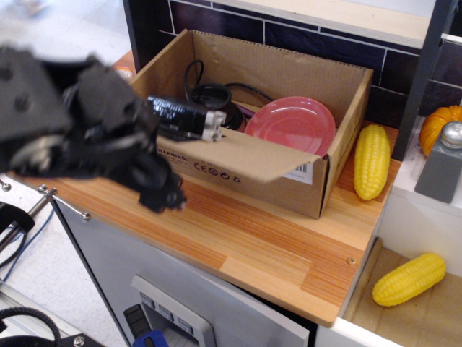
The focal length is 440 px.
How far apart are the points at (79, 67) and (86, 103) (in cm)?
1.7
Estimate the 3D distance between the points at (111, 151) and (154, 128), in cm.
8.1
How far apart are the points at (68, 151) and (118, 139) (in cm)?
3.7
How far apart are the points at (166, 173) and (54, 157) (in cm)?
10.8
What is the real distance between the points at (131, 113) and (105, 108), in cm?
1.1
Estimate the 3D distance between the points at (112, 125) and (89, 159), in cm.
1.8
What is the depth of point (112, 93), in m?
0.189
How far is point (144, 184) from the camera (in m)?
0.264
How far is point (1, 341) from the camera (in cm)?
26.2
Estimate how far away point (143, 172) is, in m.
0.265
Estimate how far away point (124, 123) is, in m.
0.188
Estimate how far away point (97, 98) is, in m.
0.189
